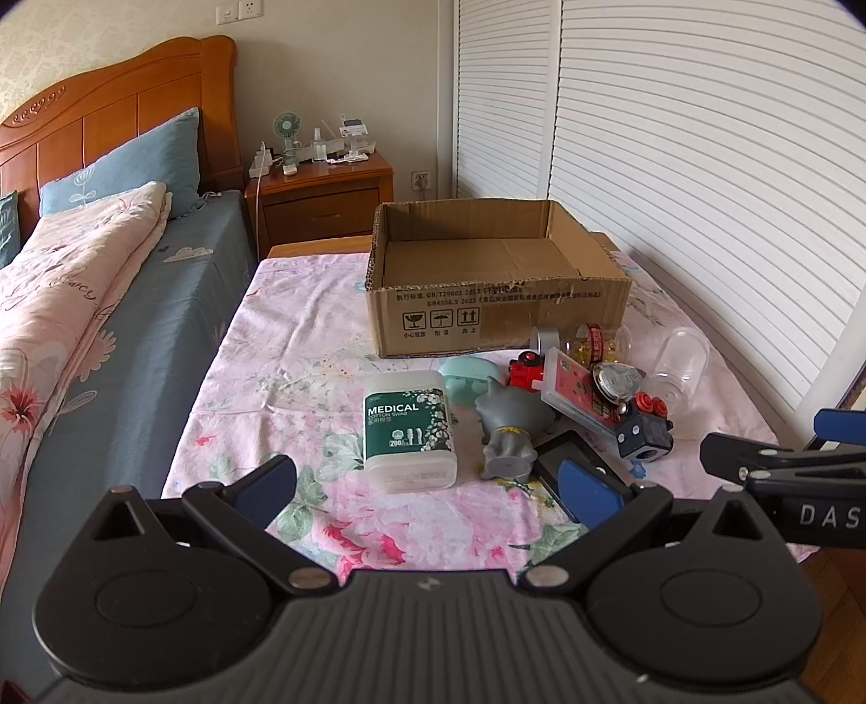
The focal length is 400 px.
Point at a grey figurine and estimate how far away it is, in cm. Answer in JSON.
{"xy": [515, 414], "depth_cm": 28.3}
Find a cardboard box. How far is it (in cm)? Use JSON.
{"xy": [431, 294], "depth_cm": 34.5}
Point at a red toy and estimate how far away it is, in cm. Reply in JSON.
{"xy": [524, 370], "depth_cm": 33.9}
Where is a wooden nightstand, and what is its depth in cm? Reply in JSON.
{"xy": [326, 201], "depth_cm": 118.5}
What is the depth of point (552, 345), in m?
0.347
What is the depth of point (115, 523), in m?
0.065
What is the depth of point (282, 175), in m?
1.171
